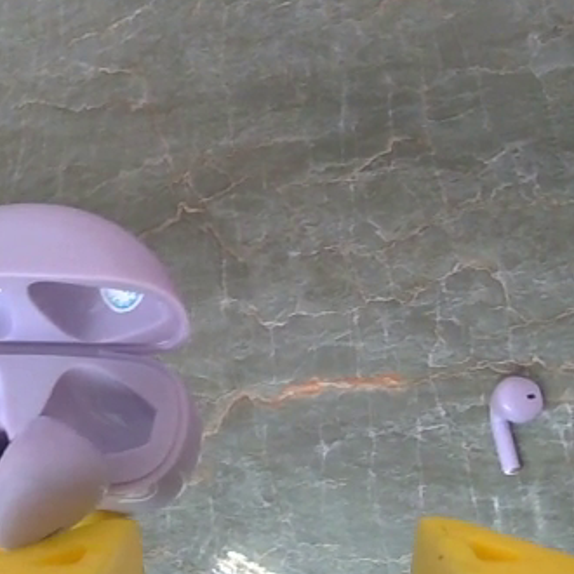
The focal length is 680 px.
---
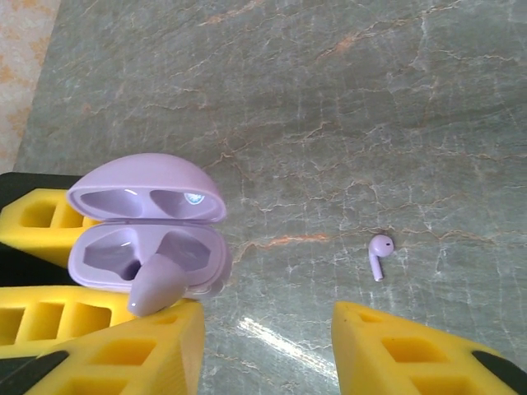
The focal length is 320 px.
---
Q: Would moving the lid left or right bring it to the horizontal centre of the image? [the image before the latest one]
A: right
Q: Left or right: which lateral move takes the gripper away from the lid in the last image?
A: right
